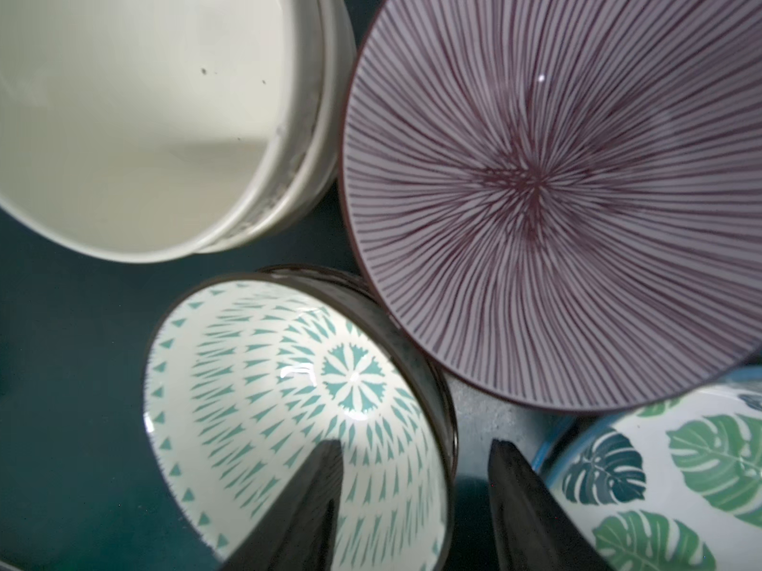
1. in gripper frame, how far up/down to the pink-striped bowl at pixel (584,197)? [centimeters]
Up: 6.4 centimeters.
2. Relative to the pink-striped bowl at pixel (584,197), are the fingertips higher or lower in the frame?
Lower.
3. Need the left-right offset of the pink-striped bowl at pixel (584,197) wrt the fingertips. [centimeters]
Right: 5.6 centimeters.
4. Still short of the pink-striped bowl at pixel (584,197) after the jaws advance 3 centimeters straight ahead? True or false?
True.
